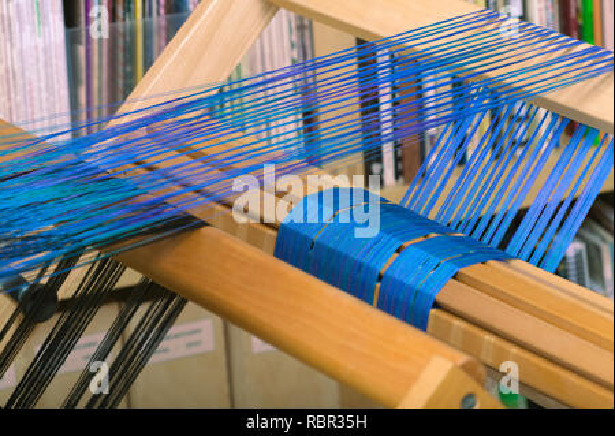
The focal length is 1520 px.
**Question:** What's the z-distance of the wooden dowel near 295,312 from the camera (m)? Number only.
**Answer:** 1.49

